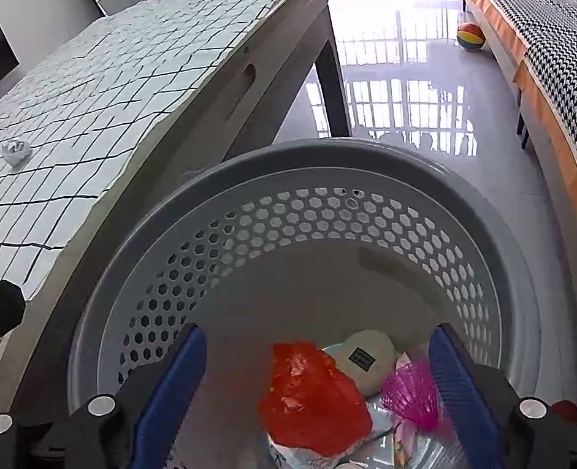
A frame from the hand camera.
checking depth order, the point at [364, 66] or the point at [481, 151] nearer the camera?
The point at [481, 151]
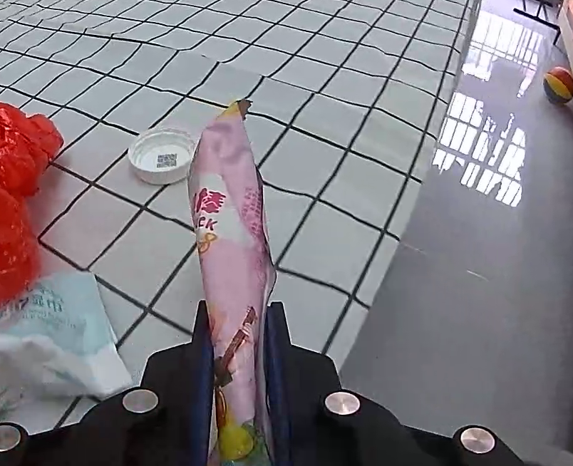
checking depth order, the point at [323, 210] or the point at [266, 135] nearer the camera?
The point at [323, 210]
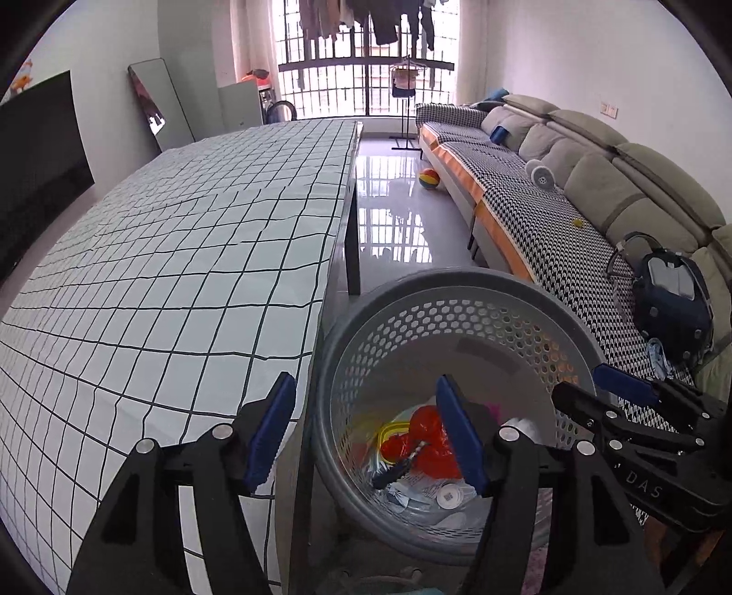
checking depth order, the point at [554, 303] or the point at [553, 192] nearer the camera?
The point at [554, 303]
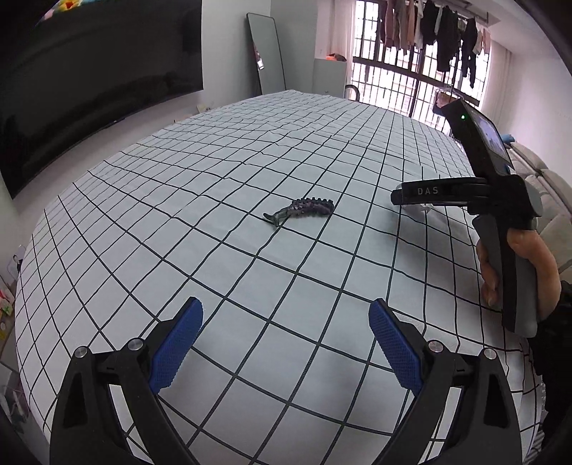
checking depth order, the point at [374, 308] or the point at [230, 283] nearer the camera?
The point at [374, 308]
